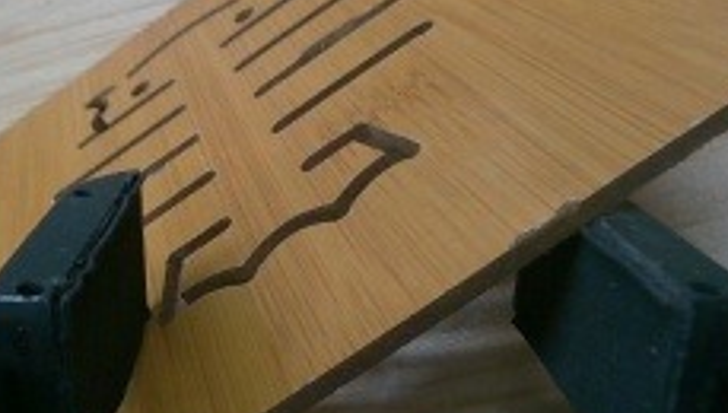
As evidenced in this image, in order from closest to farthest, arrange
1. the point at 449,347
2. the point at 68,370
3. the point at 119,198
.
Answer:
the point at 68,370 < the point at 119,198 < the point at 449,347

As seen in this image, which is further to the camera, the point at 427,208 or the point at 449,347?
the point at 449,347

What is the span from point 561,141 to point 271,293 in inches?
1.52

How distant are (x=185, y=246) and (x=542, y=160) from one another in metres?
0.050

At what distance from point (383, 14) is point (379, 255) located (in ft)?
0.177

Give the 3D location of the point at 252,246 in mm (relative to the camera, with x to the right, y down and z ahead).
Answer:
(-15, 5, 92)

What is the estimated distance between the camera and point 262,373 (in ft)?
0.258

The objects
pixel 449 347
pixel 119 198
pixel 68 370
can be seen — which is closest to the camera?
pixel 68 370

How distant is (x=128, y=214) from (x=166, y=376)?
0.069ft

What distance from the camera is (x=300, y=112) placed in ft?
0.356

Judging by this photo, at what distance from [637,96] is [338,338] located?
44 mm

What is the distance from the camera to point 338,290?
3.22 inches

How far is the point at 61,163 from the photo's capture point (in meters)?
0.148

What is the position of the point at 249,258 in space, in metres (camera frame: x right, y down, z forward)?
(-0.015, 0.007, 0.091)

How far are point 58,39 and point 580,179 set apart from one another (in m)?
0.182

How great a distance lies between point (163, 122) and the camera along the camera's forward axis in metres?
0.135

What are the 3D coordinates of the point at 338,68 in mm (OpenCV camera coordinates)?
(-4, -23, 113)

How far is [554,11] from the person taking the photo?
0.096 metres

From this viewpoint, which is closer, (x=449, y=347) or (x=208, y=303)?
(x=208, y=303)

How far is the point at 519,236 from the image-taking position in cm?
7.7

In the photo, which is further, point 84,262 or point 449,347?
point 449,347

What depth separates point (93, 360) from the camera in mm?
73

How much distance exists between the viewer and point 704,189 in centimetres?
12.9
